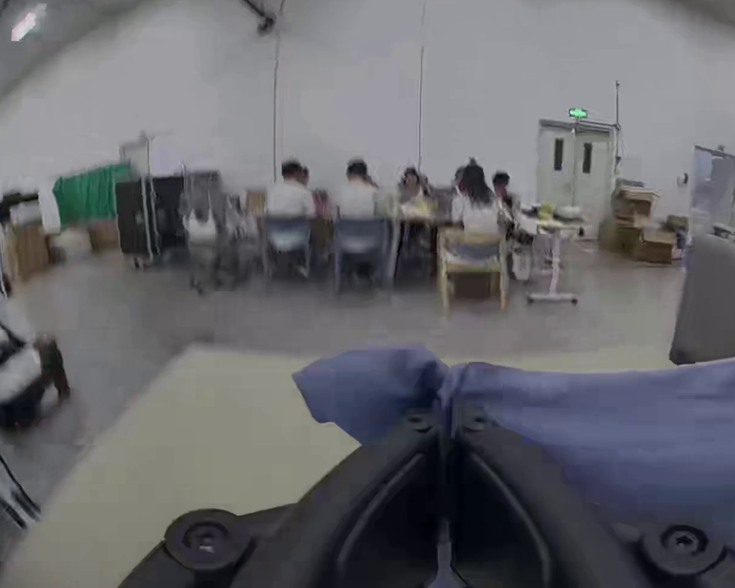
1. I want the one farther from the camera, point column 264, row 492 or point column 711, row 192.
Point column 711, row 192 is more distant.
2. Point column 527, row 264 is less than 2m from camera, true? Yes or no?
no
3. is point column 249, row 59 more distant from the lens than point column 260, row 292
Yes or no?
yes
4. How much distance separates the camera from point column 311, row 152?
Maybe 5.81m.
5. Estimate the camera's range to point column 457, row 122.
Point column 457, row 122 sits about 5.20m away.
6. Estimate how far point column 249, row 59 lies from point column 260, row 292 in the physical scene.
4.72m or so.
